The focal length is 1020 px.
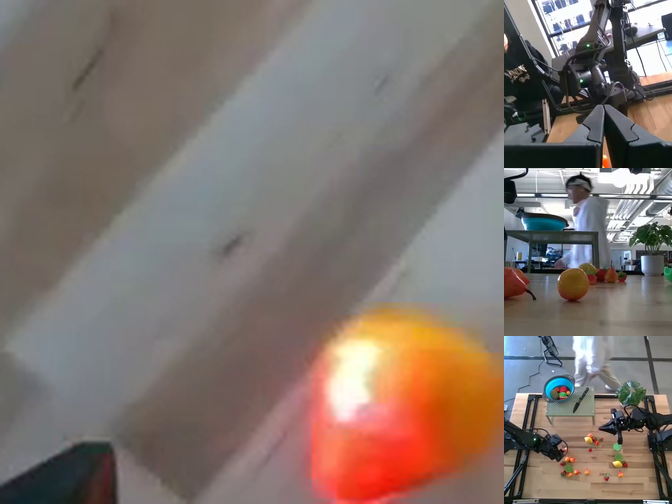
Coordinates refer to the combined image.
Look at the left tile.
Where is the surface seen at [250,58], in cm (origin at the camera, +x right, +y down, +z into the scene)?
(0.0, -3.6, 19.6)

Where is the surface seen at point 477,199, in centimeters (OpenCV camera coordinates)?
(4.3, -1.0, 19.2)

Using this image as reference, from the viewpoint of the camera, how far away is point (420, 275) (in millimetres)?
188

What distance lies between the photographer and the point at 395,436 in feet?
0.52

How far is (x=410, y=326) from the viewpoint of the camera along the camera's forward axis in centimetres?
16.6

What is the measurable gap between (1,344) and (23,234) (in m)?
0.02

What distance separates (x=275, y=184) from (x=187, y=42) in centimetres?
3.2

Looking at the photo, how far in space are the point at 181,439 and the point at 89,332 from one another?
2.5cm

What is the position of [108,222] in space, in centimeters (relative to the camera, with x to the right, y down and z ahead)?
(-2.5, -0.5, 18.6)

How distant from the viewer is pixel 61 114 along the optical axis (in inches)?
7.49

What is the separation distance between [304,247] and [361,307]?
0.60 inches

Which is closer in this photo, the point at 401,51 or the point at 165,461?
the point at 165,461

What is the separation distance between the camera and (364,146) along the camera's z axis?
0.634 ft

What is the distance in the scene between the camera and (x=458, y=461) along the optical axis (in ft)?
0.52

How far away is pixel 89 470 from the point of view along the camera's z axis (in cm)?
9.6

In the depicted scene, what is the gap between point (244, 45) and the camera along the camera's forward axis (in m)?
0.20

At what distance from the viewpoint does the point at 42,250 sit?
184mm

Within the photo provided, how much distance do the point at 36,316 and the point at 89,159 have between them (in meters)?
0.03

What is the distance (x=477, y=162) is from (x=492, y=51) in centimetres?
2.3
